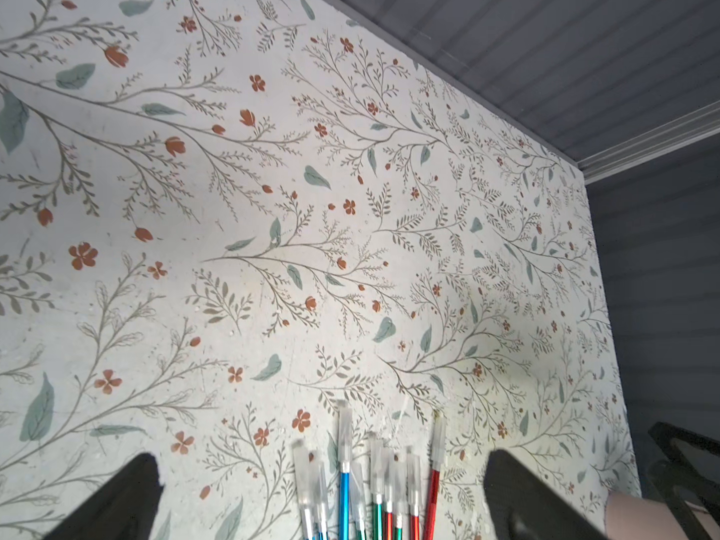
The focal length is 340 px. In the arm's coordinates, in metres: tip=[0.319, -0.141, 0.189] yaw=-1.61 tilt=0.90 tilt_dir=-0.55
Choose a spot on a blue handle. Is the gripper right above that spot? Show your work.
Blue handle: at (344, 476)
Going straight down, the gripper lands at: (190, 416)
Error right in the picture ≈ 0.127 m
Error up in the picture ≈ -0.050 m
Picture right, in the arm's axes = (cos(yaw), sin(yaw)) = (cos(-1.61), sin(-1.61)) = (-0.039, -0.999)
Picture up, in the arm's axes = (-sin(yaw), cos(yaw)) = (0.999, -0.039)
Move = error right · picture right + error up · picture up = 0.127 · (-0.039, -0.999) + (-0.050) · (0.999, -0.039) = (-0.055, -0.125) m
Target = tip + move = (0.319, -0.141) + (-0.055, -0.125) = (0.264, -0.266) m
Length of the move = √((-0.055)² + (-0.125)²) = 0.137 m
Lined up (within 0.02 m)? 0.137 ≥ 0.02, so no
